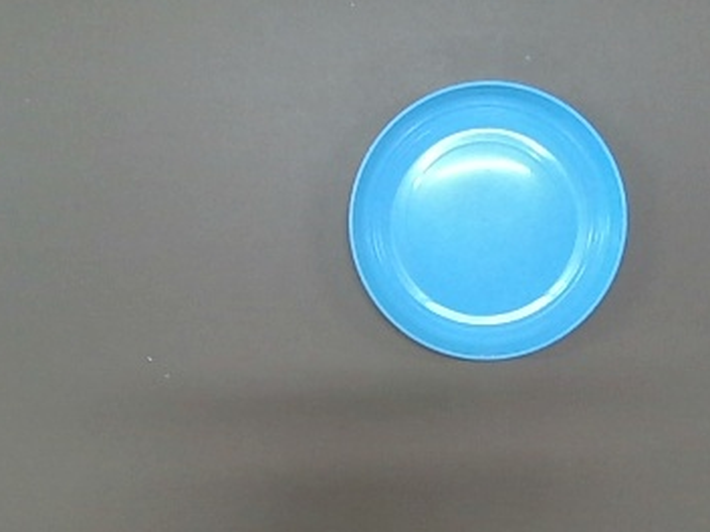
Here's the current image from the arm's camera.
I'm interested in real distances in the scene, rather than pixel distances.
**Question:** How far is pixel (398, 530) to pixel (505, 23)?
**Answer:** Close to 38.8 cm.

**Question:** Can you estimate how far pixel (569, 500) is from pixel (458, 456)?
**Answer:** 9.3 cm or so.

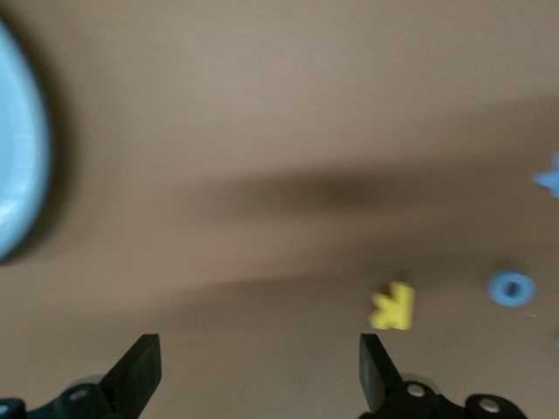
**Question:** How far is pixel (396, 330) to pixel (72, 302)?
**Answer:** Close to 23.3 cm.

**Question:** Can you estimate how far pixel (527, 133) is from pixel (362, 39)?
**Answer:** 11.5 cm or so.

